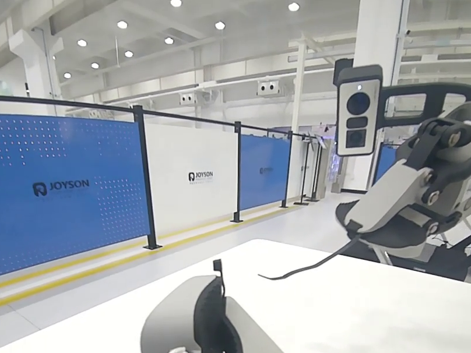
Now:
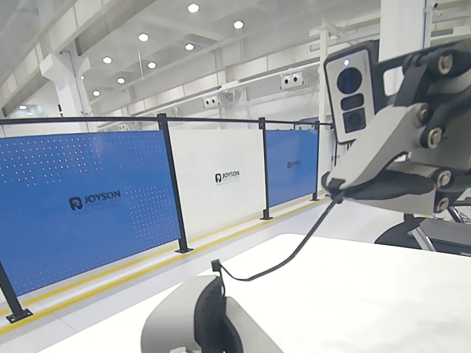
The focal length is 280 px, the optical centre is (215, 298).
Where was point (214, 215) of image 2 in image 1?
[185, 214]
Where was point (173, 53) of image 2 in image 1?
[152, 44]
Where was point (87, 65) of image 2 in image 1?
[60, 46]
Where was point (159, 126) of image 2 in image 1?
[134, 118]
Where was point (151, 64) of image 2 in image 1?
[128, 53]
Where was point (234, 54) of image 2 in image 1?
[214, 54]
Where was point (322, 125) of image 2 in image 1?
[294, 135]
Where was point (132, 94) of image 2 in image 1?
[106, 81]
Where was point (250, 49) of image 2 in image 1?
[229, 52]
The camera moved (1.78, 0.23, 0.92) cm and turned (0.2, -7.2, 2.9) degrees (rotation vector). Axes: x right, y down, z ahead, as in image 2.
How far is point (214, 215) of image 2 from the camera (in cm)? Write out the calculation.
In image 1: (185, 214)
Lens distortion: small
With the camera's turn undone = (185, 214) rotated by (-0.2, 7.2, -2.9) degrees = (216, 216)
Disparity in x = 216 - 214 = 2 px, too small to triangulate
Depth ≈ 290.9 cm
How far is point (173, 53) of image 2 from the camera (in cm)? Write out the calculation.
In image 1: (152, 44)
Lens distortion: too large to triangulate
Depth ≈ 476.3 cm
